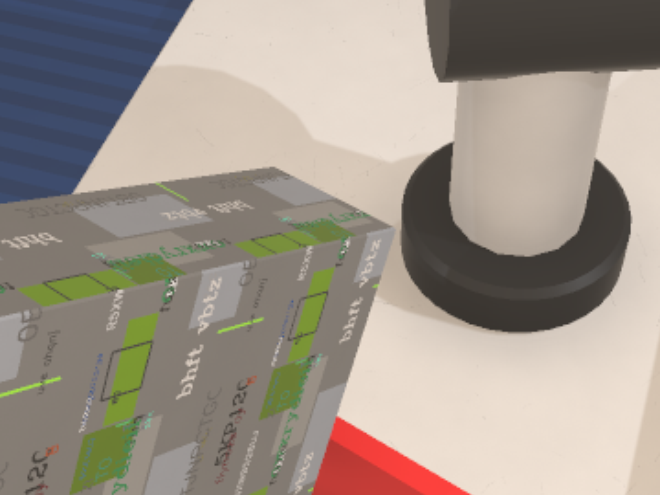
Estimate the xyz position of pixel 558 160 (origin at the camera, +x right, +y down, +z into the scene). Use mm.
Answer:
(106, -41, 605)

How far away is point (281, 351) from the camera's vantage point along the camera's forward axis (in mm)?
450

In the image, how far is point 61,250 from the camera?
37.6 centimetres

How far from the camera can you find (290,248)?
0.43 metres

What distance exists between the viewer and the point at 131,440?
398 millimetres

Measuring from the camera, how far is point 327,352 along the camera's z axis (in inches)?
18.85

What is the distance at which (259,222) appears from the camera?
1.458 feet

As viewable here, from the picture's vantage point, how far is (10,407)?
13.56 inches

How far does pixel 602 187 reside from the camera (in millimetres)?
684

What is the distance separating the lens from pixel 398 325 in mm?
671
